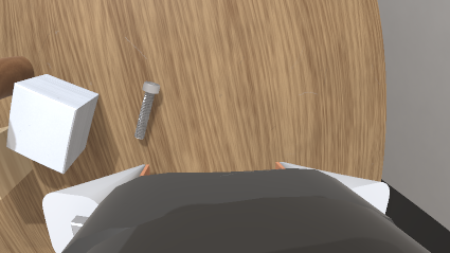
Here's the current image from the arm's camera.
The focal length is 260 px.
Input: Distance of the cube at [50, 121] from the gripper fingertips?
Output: 9.2 centimeters
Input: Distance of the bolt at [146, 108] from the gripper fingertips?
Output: 5.2 centimeters
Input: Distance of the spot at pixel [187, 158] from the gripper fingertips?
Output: 1.9 centimeters
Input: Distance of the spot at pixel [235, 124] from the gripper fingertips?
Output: 3.1 centimeters
